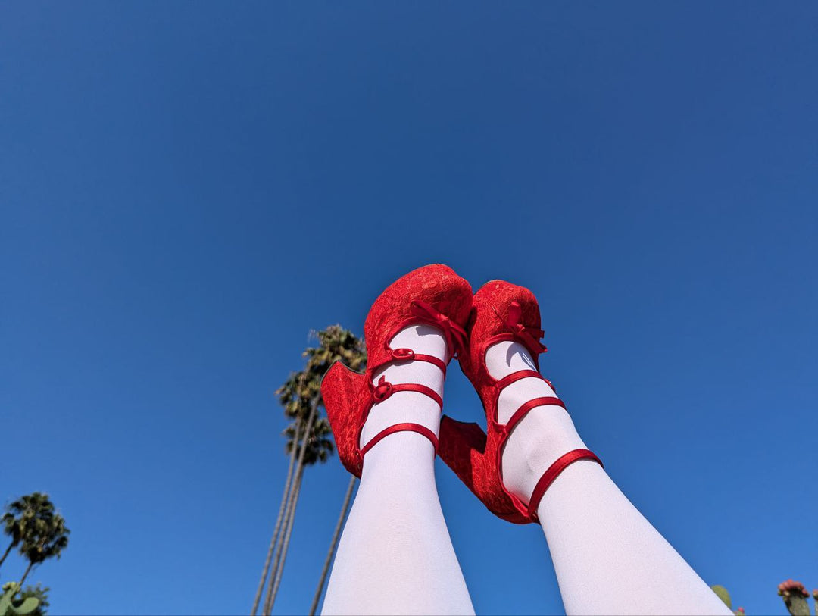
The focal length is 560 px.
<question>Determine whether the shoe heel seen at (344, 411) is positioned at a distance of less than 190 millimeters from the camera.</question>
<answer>No</answer>
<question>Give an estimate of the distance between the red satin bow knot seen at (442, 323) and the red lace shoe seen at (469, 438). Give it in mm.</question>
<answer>103 millimeters</answer>
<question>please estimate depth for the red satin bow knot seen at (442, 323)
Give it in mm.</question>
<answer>469 millimeters</answer>
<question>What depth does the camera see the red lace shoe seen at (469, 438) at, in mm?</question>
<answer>482 millimeters</answer>
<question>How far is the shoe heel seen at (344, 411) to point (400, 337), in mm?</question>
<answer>75 millimeters</answer>
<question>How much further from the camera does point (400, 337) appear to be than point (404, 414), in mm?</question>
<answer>82 millimeters</answer>
